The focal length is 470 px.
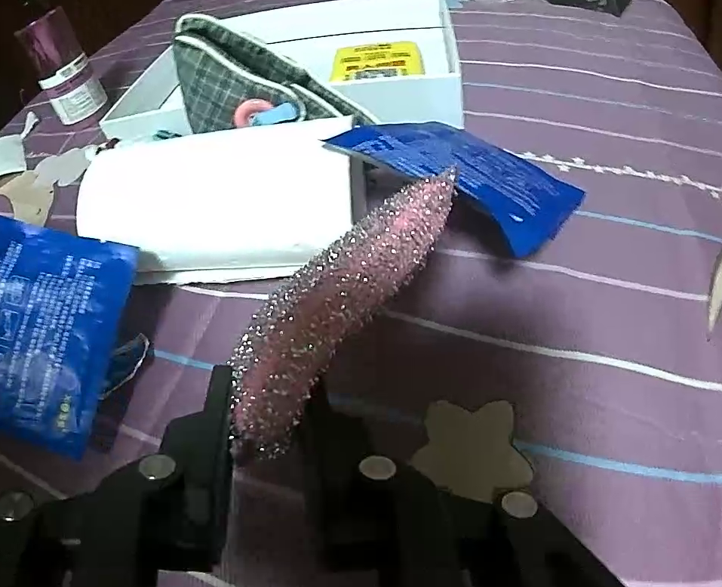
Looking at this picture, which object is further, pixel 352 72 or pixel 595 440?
pixel 352 72

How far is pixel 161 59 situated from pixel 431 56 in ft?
0.82

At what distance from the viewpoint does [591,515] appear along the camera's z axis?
14.0 centimetres

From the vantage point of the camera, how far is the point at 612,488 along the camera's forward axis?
5.69 inches

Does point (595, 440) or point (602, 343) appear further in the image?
point (602, 343)

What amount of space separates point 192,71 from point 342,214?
0.373 feet

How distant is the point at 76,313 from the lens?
170mm

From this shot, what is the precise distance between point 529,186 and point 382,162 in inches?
3.25

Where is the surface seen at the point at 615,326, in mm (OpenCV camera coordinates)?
(115, 16, 185)

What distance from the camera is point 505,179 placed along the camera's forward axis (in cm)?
20.7

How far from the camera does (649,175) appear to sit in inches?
9.35

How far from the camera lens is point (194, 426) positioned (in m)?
0.09

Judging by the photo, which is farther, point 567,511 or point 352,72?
point 352,72

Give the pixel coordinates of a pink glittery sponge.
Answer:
[343, 294]

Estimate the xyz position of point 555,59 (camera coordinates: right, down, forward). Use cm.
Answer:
(17.6, -18.9, 33.4)

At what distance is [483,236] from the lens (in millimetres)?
226

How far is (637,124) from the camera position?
0.880ft

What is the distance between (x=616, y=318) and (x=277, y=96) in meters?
0.20
